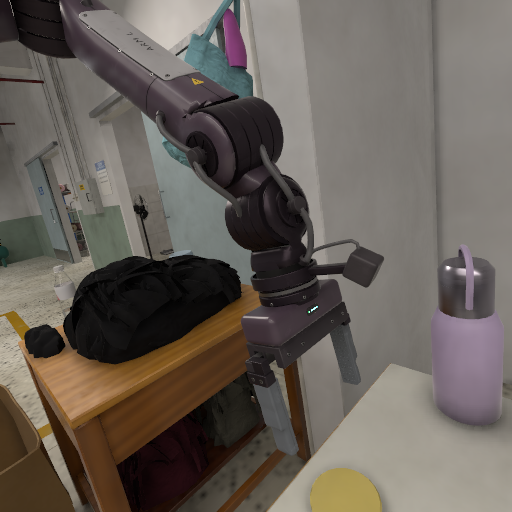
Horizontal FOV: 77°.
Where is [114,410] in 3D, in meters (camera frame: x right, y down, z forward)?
(-0.341, 0.372, 0.772)

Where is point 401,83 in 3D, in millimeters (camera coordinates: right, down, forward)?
(551, -654, 1215)

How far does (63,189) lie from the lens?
7.220 meters

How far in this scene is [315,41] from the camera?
837mm

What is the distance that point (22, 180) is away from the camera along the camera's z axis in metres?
8.085

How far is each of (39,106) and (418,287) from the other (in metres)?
6.542

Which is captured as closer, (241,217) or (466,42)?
(241,217)

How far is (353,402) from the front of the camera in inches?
43.72

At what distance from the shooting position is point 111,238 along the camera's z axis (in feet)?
15.924

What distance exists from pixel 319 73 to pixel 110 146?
3.944 meters

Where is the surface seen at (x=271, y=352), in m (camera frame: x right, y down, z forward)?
(0.014, 0.087, 0.289)

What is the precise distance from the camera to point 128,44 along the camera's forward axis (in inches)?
12.00

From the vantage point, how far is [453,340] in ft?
1.623

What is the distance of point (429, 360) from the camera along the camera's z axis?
5.452ft

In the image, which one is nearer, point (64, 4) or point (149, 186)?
point (64, 4)

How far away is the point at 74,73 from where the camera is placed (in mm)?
4097

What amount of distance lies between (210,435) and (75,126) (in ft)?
15.438

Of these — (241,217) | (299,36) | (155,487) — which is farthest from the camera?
(155,487)

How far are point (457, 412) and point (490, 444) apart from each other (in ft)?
0.180

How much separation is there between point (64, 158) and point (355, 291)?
18.823 ft

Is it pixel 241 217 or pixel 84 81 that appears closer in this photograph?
pixel 241 217

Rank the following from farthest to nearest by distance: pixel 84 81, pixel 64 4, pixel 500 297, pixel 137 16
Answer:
pixel 84 81 → pixel 137 16 → pixel 500 297 → pixel 64 4

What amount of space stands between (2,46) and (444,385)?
691.6 centimetres
